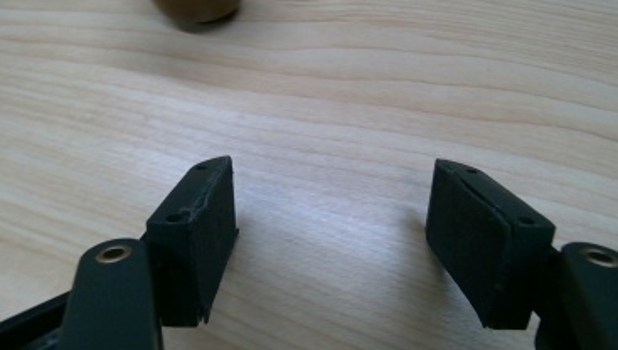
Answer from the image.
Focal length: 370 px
Is pixel x=479, y=56 more in the foreground than pixel x=543, y=339?
Answer:
No.
Say which is nearer to the lens: pixel x=460, y=224 or pixel x=463, y=110.
Answer:
pixel x=460, y=224
Give the range difference of pixel x=536, y=66 relative to pixel x=231, y=281. Answer in mm.
Answer:
43
